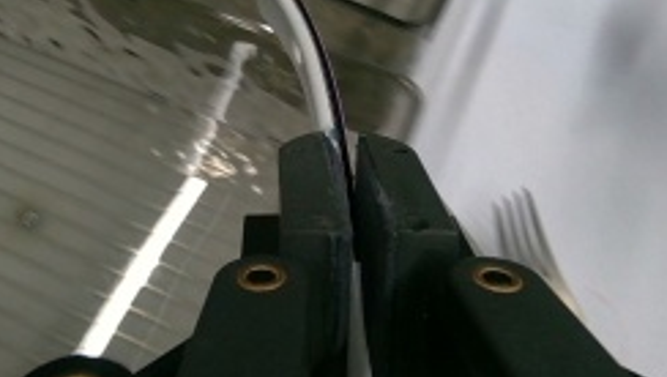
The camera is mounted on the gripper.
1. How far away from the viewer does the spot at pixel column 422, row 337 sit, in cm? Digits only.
8.2
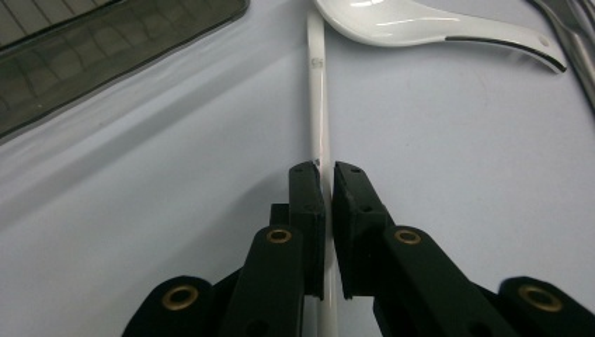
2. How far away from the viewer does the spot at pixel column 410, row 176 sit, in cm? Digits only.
12.7
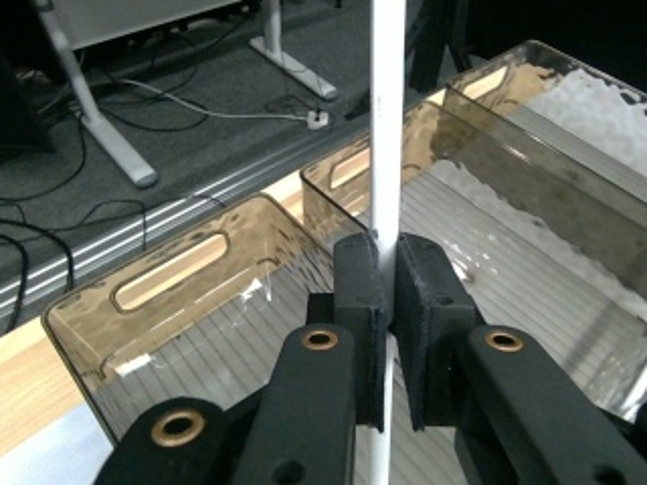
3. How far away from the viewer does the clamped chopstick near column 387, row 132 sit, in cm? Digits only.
10.4
